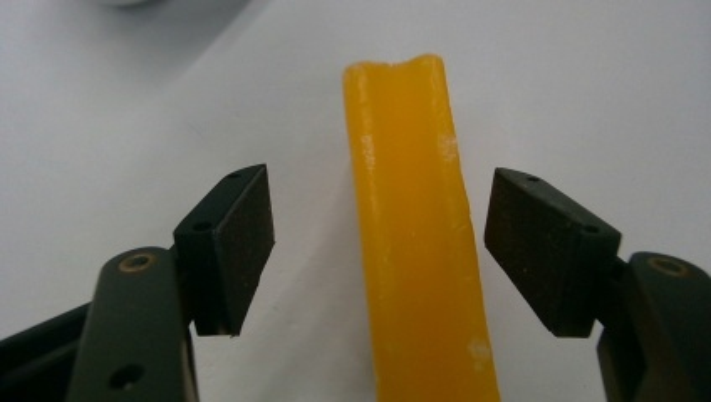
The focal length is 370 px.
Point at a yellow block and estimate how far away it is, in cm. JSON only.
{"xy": [425, 304], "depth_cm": 8.9}
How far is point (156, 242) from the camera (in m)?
0.16
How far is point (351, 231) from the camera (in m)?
0.16
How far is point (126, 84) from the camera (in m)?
0.18
